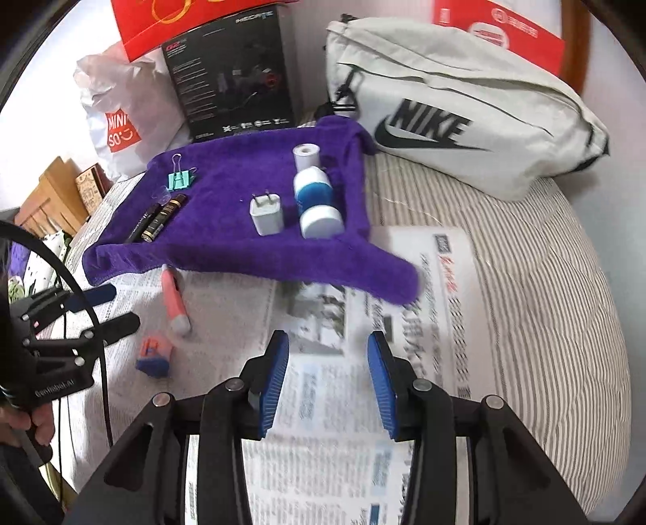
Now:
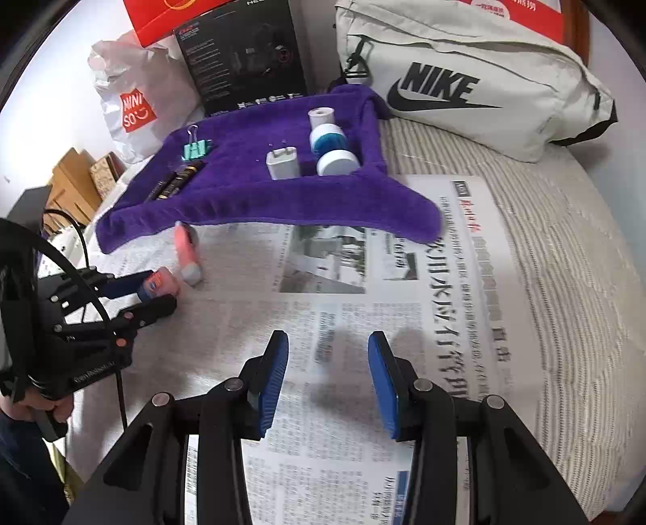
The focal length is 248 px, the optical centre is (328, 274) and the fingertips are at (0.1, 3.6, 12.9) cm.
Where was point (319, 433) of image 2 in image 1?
[304, 476]
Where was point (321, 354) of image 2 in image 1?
[305, 411]
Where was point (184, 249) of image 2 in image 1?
[172, 298]
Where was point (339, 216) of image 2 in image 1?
[321, 277]
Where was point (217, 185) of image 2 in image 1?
[201, 229]
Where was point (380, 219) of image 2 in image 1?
[361, 282]
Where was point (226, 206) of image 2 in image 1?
[211, 261]
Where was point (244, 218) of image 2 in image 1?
[229, 269]
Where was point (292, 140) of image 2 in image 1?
[277, 178]
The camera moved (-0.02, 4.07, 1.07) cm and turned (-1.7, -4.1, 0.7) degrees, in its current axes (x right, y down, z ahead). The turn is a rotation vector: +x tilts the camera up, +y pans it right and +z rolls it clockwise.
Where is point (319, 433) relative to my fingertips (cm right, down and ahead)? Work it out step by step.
In image 1: (304, 476)
Lens distortion: too large to triangulate
Depth by eye ~ 11.7 cm
Right of the camera ~ -0.5 cm
Down from the camera ~ 8.8 cm
From the fingertips = (right, down, depth) - fingertips = (-0.5, 8.8, 11.7) - (0.1, 3.6, 12.9) = (-0.6, 5.2, -1.2) cm
Would closing now pinch that exact spot? no
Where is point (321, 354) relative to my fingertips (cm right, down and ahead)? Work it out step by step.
In image 1: (305, 411)
Lens distortion: too large to triangulate
Depth by eye ~ 14.2 cm
Right of the camera = (x - centre x) * depth / focal length = (321 - 328) * 14.2 / 248 = -0.4 cm
Down from the camera = (y - centre y) * depth / focal length = (354 - 274) * 14.2 / 248 = 4.6 cm
From the fingertips = (right, down, depth) - fingertips = (-0.4, 4.6, 14.2) - (0.1, 3.6, 12.9) = (-0.5, 1.0, 1.3) cm
Would closing now pinch that exact spot? maybe
